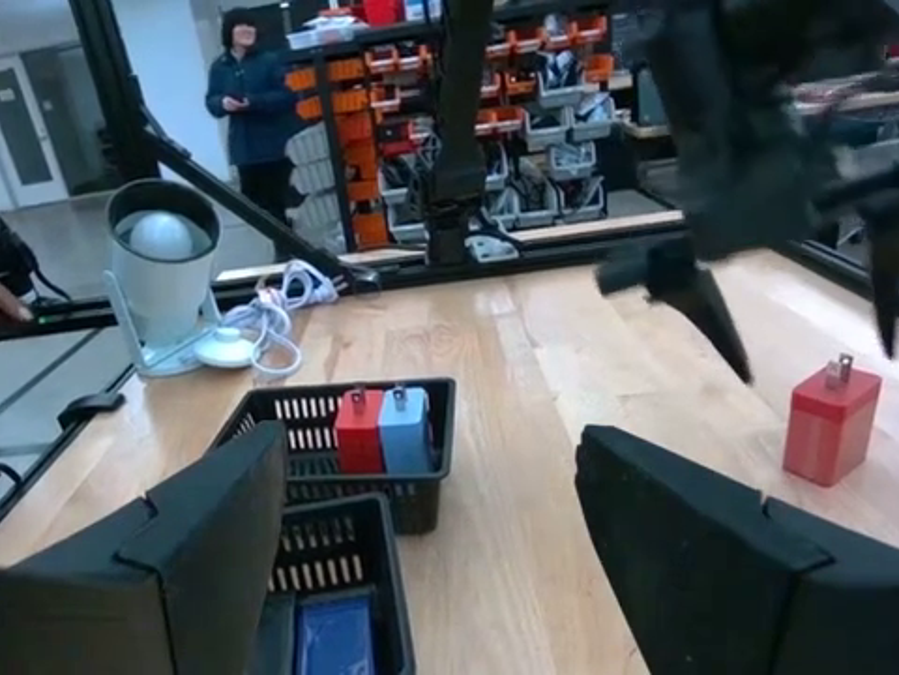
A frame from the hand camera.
Looking at this wrist camera image, in which direction, left or right, would the red block at pixel (836,396) have to be shifted to sit in line with the gripper? Answer in JSON. Answer: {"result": "left"}
Tell me whether the red block at pixel (836,396) is left or right of the blue block at pixel (407,449) in the image. Answer in JSON. Answer: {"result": "right"}
Which vertical direction, in this photo, should the gripper move to close the distance between itself and the blue block at pixel (407,449)? Answer in JSON. Answer: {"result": "down"}
